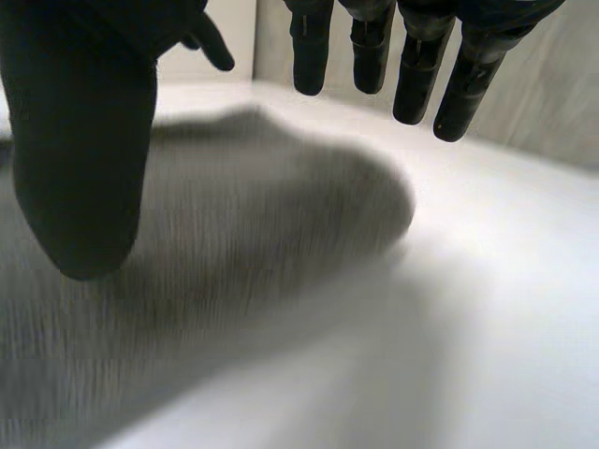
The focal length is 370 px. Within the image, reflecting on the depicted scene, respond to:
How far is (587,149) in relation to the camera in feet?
1.63

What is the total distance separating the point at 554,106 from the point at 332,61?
0.40 meters

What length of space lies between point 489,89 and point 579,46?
11.4 cm

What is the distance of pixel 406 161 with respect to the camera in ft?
1.44

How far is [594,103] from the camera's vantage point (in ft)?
1.57

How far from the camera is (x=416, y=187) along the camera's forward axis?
0.36m

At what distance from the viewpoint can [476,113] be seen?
578 millimetres

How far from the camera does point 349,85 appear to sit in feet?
2.36

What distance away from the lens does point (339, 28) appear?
698 millimetres

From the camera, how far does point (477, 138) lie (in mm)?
587

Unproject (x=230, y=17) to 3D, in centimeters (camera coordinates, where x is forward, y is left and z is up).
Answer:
(76.6, 13.7, 42.7)

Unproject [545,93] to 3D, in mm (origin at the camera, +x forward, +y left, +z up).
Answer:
(511, -349, 180)

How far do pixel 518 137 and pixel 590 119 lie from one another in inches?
3.40

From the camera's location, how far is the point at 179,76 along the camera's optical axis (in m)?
0.73

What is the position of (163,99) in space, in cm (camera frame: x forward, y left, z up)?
(59.5, 21.5, 19.8)
